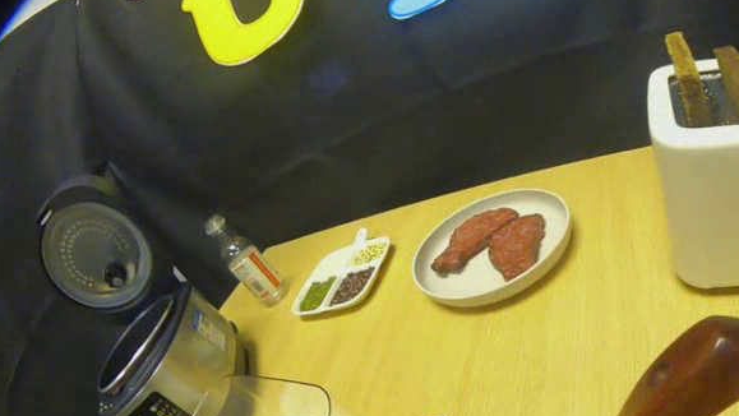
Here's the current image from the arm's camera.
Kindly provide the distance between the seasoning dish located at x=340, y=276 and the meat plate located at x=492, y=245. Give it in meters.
0.271 m
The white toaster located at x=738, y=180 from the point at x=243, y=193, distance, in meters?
0.963 m
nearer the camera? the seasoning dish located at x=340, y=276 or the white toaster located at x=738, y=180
the white toaster
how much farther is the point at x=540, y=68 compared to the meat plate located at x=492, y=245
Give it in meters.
0.129 m
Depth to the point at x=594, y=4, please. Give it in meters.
0.488 m
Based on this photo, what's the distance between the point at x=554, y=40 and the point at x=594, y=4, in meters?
0.093 m
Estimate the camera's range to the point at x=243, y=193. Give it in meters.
0.974 m
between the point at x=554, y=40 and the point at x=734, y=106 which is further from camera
the point at x=554, y=40
